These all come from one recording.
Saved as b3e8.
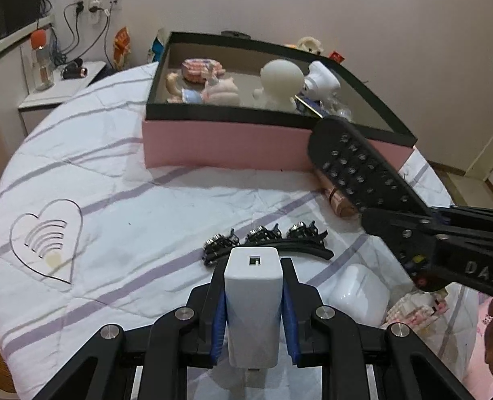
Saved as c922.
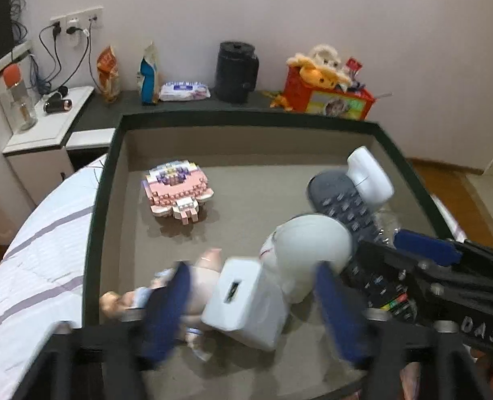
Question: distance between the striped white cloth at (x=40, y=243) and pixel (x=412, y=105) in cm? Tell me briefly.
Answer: approx 167.8 cm

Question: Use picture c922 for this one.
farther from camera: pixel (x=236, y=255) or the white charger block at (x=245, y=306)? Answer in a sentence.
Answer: Pixel (x=236, y=255) is more distant.

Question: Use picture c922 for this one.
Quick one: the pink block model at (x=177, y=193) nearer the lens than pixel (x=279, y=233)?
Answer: no

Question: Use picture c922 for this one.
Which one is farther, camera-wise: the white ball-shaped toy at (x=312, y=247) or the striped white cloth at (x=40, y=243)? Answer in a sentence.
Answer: It would be the striped white cloth.

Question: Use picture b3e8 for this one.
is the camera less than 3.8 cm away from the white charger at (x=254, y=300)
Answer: no

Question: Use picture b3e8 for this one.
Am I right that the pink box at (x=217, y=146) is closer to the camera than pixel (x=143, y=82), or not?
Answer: yes

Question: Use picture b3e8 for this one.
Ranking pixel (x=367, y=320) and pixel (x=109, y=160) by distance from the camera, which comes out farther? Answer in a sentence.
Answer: The more distant is pixel (x=109, y=160).

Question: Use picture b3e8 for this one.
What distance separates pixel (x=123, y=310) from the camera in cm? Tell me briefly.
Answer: Maybe 11.9 cm.

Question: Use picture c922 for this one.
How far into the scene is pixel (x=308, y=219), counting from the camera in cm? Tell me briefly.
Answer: Maybe 13.7 cm.

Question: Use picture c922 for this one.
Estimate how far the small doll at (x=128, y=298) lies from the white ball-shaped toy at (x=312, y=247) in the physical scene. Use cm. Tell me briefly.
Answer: About 11.3 cm.

